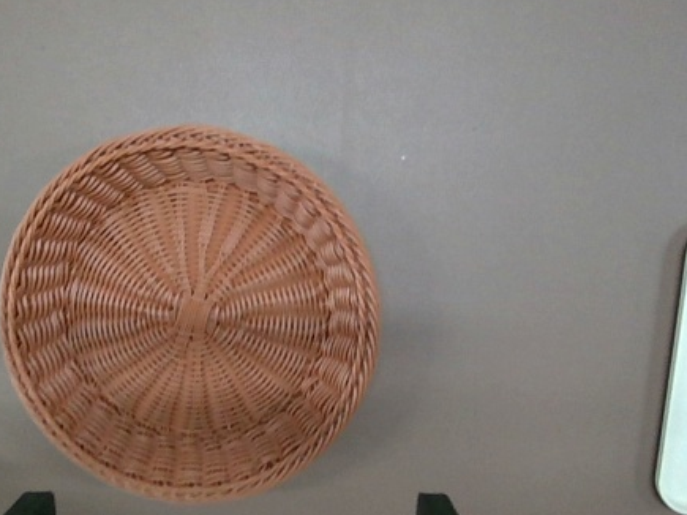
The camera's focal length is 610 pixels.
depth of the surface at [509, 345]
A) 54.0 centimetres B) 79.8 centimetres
A)
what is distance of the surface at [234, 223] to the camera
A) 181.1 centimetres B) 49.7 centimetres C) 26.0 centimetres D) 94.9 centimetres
B)
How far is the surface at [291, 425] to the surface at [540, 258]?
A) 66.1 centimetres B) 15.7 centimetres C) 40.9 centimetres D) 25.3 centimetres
D)
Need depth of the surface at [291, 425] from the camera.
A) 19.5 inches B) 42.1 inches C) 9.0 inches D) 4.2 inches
A)
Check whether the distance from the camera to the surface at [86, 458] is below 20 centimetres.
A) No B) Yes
A)
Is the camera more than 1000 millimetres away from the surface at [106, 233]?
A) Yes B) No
B)
